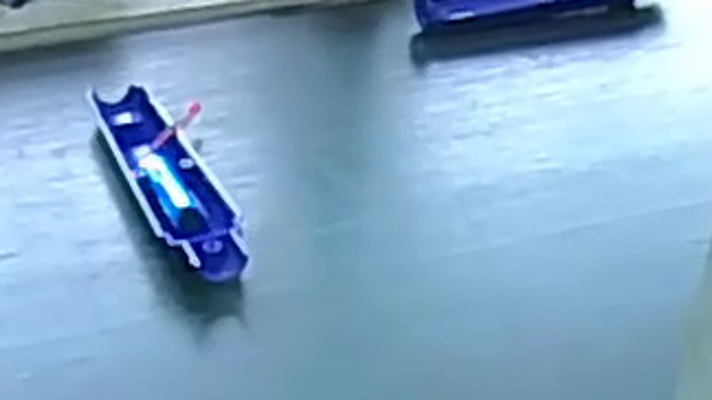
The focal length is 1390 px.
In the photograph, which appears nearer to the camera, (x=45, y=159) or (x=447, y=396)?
(x=447, y=396)

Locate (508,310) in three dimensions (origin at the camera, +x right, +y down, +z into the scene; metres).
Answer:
(0.072, 0.052, 0.652)

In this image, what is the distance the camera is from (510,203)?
28.58 inches

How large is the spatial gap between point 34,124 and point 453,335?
264mm

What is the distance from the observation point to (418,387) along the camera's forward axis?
61.6 centimetres

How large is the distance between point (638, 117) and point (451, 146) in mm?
111

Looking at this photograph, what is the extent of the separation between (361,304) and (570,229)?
118 mm

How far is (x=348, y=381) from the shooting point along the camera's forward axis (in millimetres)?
621

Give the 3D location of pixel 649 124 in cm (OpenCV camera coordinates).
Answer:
(16.5, -4.3, 78.0)

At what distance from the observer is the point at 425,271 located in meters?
0.683

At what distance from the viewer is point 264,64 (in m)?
0.824

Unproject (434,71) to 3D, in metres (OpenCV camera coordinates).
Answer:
(0.047, -0.077, 0.828)

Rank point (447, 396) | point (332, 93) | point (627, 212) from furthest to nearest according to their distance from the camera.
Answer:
point (332, 93) > point (627, 212) > point (447, 396)

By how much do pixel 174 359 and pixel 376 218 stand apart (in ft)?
0.485

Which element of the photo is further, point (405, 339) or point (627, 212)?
point (627, 212)

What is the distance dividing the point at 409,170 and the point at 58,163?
185 millimetres

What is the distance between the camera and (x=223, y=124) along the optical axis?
0.767 m

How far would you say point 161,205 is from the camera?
26.30 inches

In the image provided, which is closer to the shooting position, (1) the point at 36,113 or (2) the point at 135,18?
(1) the point at 36,113

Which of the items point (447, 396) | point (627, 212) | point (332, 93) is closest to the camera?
point (447, 396)

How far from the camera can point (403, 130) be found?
30.64 inches

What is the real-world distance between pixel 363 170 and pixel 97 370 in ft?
0.674

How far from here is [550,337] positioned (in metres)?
0.631
